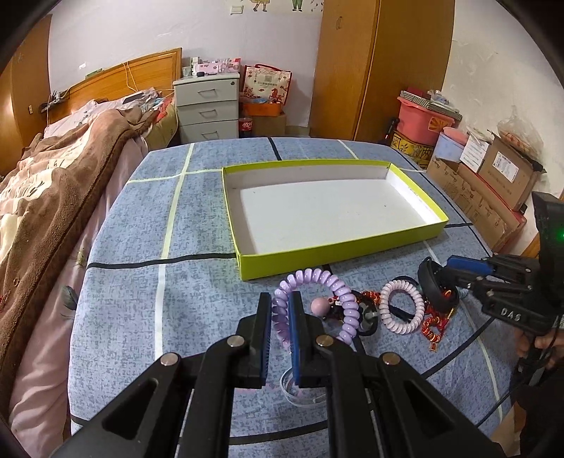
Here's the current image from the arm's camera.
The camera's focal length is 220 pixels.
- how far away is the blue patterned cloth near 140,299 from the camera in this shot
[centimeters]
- about 15.9 cm
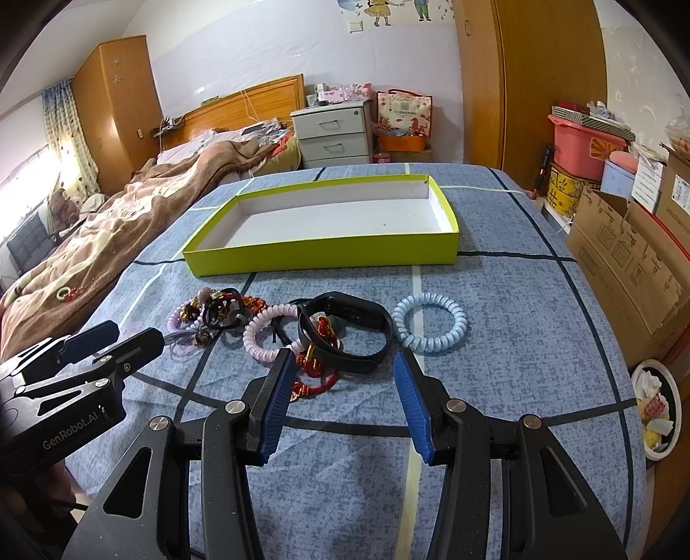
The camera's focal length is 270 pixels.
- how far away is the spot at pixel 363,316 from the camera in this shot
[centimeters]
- about 18.4 cm
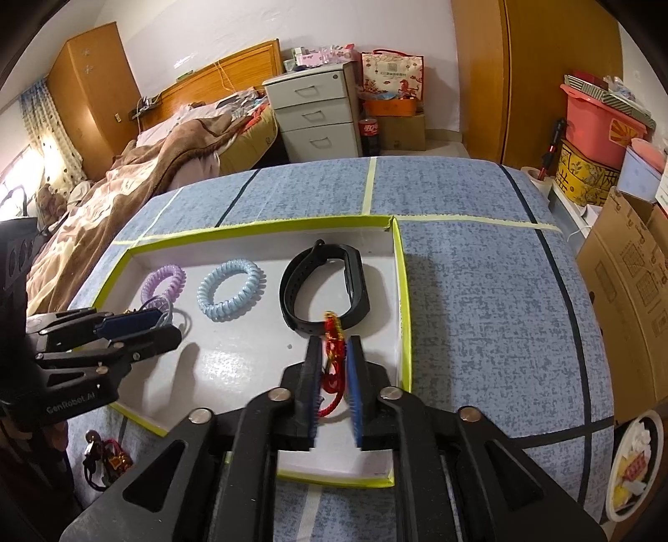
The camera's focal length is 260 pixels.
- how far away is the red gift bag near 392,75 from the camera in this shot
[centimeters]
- about 103.3 cm
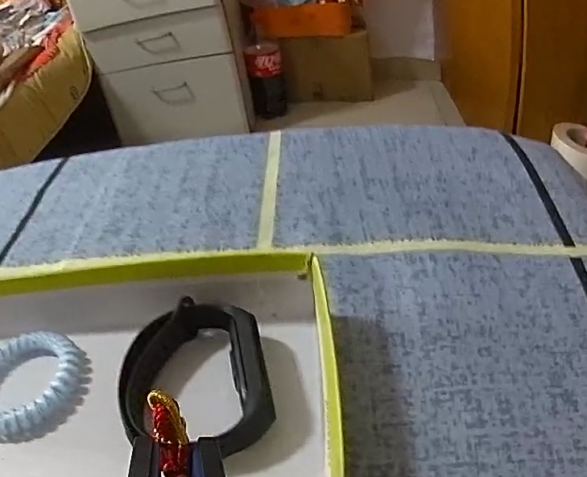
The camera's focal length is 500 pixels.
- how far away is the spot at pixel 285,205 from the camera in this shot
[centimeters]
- about 26.1 cm
